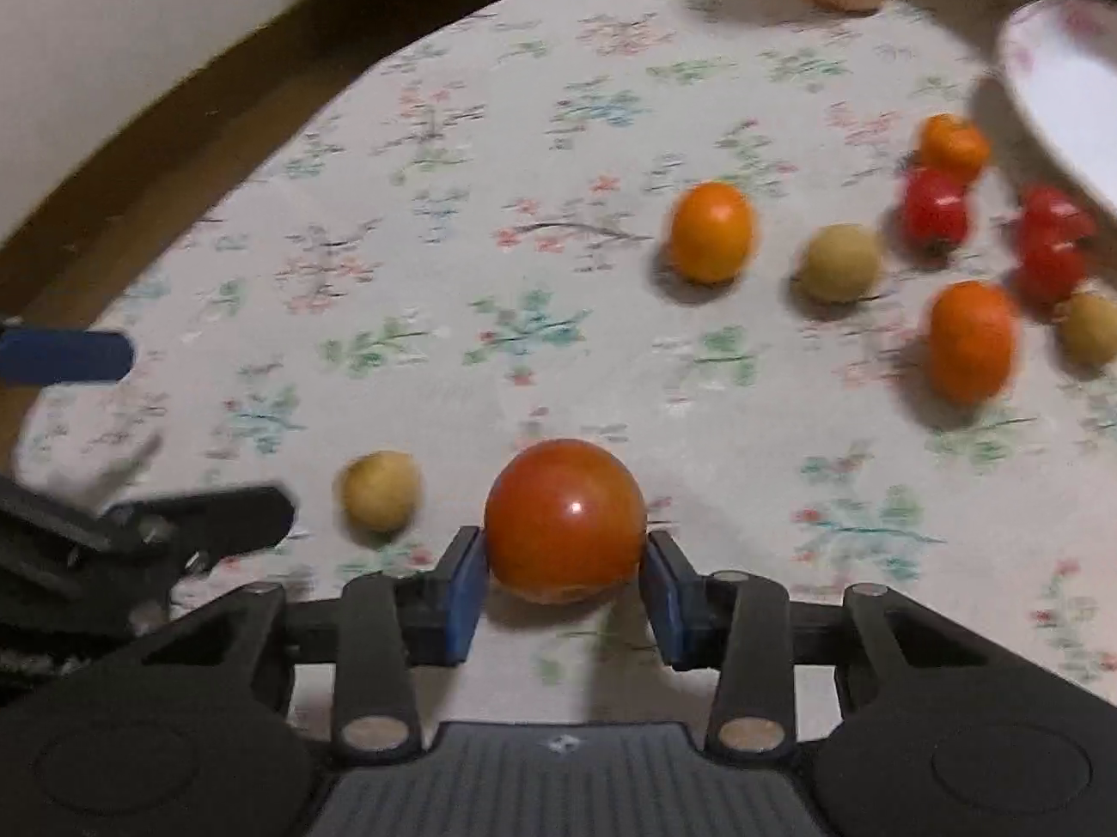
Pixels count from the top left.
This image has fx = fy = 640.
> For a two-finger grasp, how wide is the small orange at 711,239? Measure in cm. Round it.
3cm
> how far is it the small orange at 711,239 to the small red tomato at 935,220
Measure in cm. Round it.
8cm
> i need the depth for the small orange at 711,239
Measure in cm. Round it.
20cm
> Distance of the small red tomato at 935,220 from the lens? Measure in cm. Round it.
19cm
